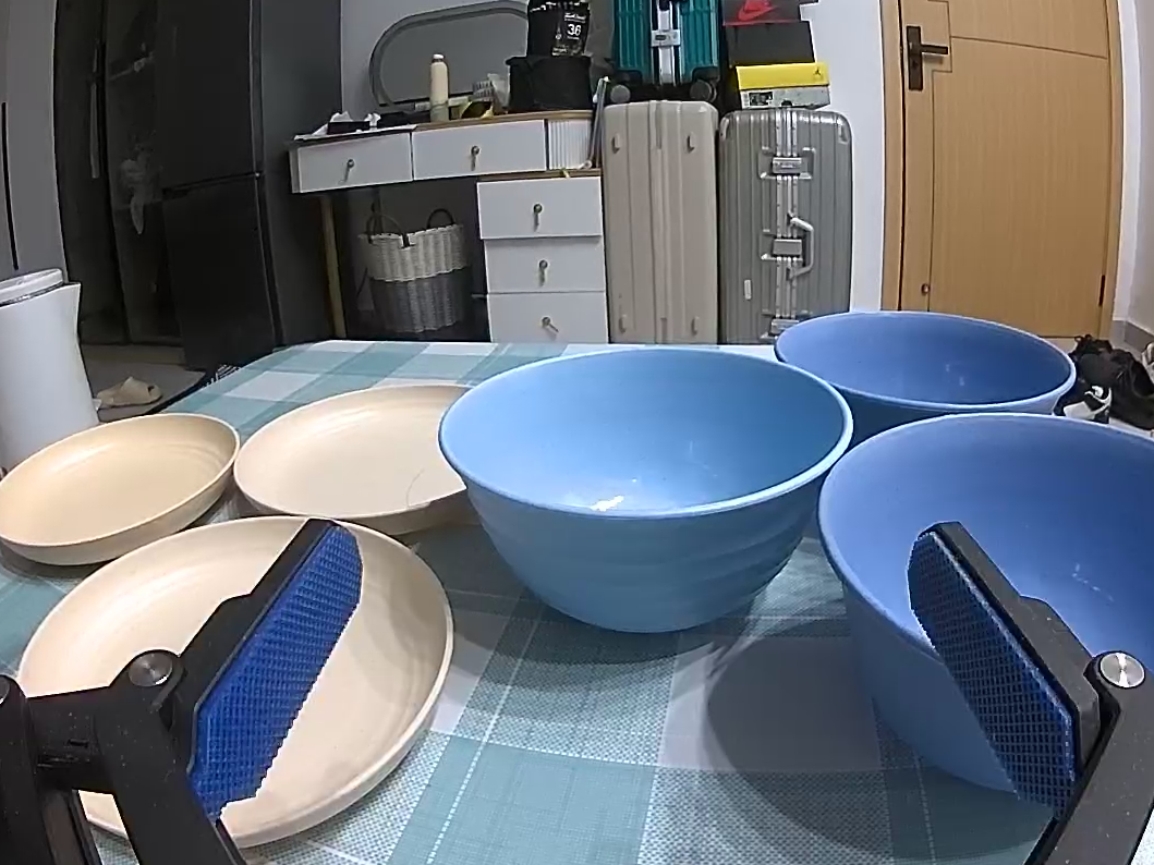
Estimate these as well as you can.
Give me the width of the large blue bowl seen at [643, 489], please. (Unit: centimeters) Reply in plain English. Answer: Measured across, the large blue bowl seen at [643, 489] comes to 12.3 centimetres.
How far is the big glossy blue ceramic bowl seen at [903, 366] to the round beige ceramic plate seen at [371, 705], in centimeters? Reply in plain English. Answer: In the real scene, the big glossy blue ceramic bowl seen at [903, 366] and the round beige ceramic plate seen at [371, 705] are separated by 37.8 centimetres, point to point.
Depth to the large blue bowl seen at [643, 489], please. (Unit: centimeters) Reply in plain English. Answer: Seen from the camera, the large blue bowl seen at [643, 489] lies at a depth of 35.9 centimetres.
What's the distance to the round beige ceramic plate seen at [371, 705] from the camera position, in centimeters? Reply in plain English. Answer: The round beige ceramic plate seen at [371, 705] sits 21.7 centimetres from the camera.
